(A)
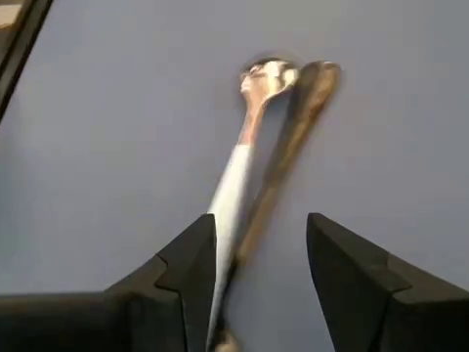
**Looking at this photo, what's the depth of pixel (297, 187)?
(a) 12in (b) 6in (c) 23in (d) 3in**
b

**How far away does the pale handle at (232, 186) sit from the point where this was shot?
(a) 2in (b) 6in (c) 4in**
b

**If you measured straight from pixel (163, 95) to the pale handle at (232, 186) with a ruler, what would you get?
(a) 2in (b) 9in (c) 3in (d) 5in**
c

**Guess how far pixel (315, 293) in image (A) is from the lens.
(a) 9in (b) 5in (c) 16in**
b

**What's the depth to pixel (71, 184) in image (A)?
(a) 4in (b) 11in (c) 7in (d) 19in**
c

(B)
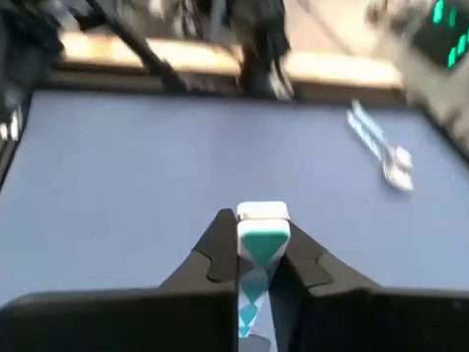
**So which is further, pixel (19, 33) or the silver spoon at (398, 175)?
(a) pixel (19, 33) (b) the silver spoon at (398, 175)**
b

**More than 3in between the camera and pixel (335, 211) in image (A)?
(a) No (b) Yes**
b

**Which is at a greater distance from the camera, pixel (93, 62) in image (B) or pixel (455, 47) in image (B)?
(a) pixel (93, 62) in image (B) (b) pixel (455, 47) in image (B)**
b

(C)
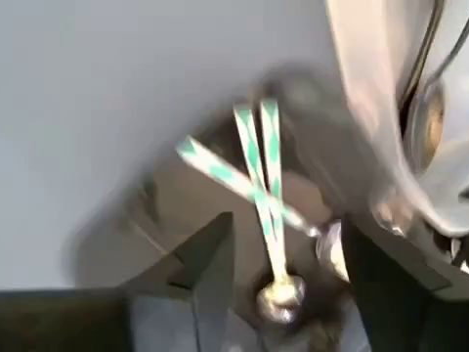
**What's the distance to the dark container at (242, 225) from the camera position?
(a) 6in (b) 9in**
b

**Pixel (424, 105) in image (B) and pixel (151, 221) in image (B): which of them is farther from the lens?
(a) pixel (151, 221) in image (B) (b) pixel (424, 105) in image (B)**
b

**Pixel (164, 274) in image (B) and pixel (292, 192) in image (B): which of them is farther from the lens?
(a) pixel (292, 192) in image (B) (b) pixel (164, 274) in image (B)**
a

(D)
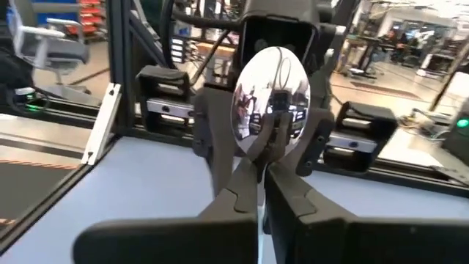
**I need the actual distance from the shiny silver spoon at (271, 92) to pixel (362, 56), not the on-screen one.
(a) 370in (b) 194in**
b

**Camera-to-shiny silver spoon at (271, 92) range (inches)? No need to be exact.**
4in

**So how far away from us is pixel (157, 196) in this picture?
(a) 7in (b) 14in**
b

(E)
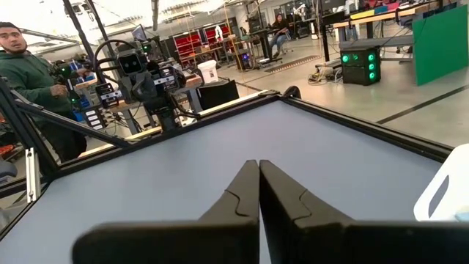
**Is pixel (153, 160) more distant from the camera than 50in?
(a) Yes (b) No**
b

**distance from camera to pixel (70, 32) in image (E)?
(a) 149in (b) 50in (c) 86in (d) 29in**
a

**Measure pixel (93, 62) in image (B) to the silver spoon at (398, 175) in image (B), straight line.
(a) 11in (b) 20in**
b

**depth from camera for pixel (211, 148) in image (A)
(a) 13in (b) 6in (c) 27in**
b

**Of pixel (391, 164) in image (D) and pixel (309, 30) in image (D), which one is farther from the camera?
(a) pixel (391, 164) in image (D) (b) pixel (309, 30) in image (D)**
a

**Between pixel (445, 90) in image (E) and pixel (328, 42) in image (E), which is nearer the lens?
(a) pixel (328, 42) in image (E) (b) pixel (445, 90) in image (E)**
b

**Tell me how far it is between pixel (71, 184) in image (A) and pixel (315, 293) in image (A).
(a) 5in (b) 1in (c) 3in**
a

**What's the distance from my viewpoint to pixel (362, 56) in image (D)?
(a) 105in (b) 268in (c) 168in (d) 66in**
c

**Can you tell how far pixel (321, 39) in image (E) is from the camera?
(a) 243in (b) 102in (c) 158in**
c

